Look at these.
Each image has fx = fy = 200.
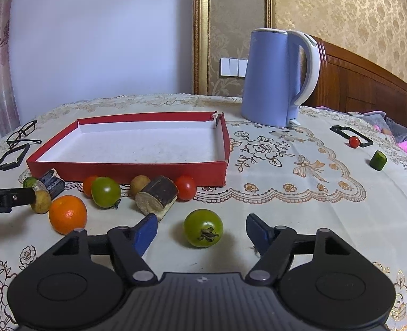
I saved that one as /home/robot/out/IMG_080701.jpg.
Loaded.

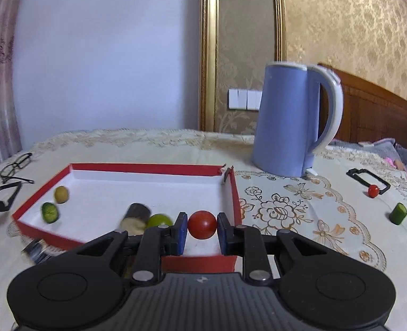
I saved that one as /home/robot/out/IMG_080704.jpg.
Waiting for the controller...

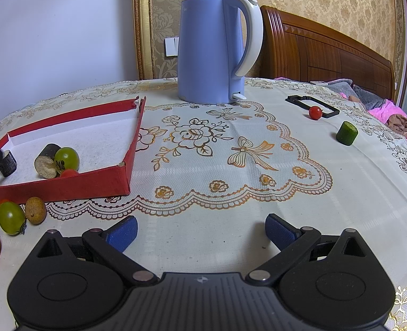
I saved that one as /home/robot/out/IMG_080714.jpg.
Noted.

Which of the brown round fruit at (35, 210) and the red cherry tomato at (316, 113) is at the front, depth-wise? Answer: the brown round fruit
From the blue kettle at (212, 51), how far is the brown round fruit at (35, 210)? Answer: ~35.3 centimeters
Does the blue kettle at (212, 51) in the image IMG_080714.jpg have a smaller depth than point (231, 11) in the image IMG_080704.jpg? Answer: yes
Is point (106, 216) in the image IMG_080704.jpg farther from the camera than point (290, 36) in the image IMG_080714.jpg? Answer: no
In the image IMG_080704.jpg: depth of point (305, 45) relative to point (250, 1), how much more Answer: ~12.5 centimeters
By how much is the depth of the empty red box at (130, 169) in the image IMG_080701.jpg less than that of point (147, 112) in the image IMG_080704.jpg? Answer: 71.6 centimeters
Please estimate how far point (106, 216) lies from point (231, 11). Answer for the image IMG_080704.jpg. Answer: ~92.6 centimeters
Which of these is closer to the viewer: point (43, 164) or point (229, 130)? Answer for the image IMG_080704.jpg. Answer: point (43, 164)
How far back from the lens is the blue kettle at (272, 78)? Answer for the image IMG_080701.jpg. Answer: ~37.9 centimeters
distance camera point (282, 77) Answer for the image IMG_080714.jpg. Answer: ~86.7 centimeters
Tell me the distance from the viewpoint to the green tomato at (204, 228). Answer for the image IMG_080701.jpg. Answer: ~15.0 centimeters
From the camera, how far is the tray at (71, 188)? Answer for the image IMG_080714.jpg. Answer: ~15.5 centimeters
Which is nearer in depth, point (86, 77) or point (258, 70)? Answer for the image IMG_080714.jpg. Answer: point (86, 77)
